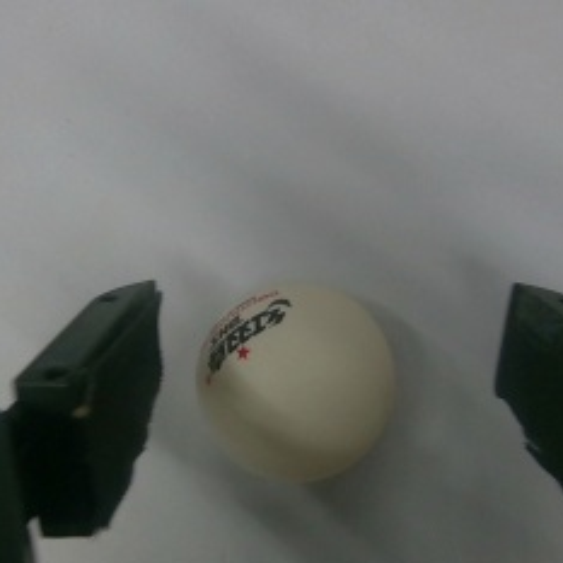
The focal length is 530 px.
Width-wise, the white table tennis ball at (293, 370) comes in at 3.6cm.
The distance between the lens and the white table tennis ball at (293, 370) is 9.1cm.
